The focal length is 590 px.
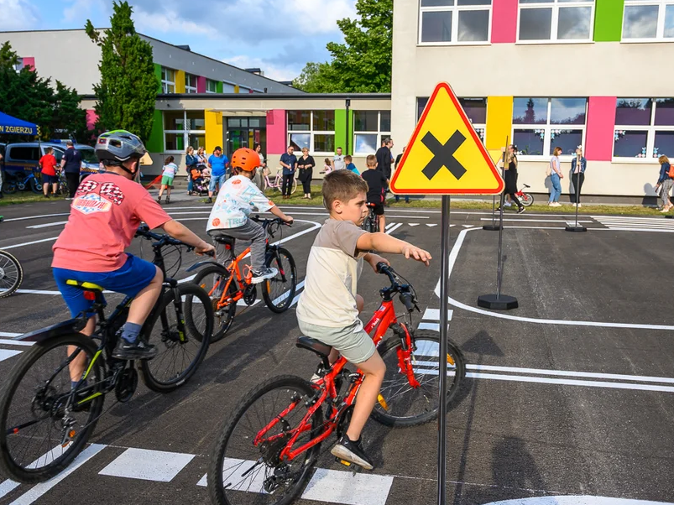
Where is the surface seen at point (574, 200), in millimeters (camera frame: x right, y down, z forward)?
(9102, -1979, 22216)

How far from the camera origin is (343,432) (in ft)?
11.8

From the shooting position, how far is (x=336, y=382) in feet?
11.5

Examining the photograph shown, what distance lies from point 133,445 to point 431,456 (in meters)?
1.95

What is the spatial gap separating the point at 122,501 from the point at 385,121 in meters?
25.5

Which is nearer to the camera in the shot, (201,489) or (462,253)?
(201,489)

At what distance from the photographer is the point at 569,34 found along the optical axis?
2192cm

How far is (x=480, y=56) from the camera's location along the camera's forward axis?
2255cm

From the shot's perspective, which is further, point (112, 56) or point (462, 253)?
point (112, 56)

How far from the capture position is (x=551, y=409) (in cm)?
443

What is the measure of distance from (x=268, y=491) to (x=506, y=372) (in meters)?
2.75

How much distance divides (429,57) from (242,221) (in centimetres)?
1866

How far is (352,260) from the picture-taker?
11.1 ft

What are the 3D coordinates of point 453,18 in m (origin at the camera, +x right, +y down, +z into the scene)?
(4.57, -9.18, 22.93)

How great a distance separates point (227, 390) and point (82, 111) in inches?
1255

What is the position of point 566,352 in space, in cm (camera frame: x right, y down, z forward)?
(228, 99, 575)

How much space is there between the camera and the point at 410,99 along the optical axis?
2356 cm

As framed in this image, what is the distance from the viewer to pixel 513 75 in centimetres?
2232

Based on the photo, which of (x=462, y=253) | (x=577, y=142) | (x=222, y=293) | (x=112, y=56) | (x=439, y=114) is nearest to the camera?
(x=439, y=114)

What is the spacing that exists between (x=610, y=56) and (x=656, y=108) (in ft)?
8.46

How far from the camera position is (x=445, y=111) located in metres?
3.11

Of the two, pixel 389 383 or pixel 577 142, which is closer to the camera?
pixel 389 383

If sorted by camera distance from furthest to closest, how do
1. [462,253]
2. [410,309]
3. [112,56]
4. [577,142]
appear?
1. [112,56]
2. [577,142]
3. [462,253]
4. [410,309]
